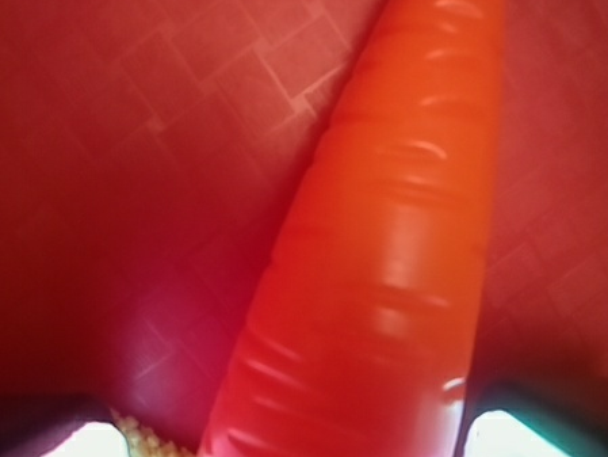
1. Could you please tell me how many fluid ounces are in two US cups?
There are 16 US fluid ounces in two US cups.
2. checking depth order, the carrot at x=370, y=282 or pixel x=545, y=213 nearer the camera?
the carrot at x=370, y=282
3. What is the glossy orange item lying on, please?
On a red patterned surface
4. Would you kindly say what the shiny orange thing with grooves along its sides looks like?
It looks like a plastic carrot.
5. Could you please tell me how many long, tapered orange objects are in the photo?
There is one long, tapered orange object.
